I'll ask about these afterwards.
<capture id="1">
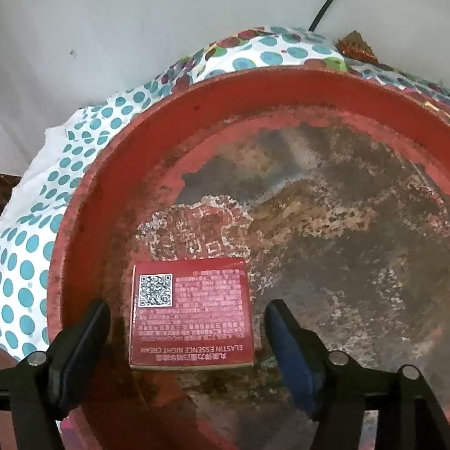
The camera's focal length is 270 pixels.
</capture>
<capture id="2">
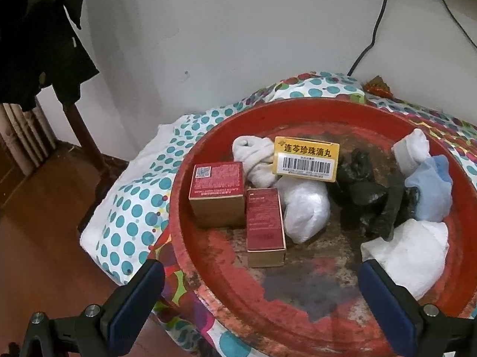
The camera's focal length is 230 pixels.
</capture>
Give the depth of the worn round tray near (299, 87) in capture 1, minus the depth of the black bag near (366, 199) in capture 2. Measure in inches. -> 1.5
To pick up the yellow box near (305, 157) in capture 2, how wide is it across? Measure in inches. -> 1.2
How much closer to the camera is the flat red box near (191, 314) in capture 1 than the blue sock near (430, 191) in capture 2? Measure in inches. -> 2.7
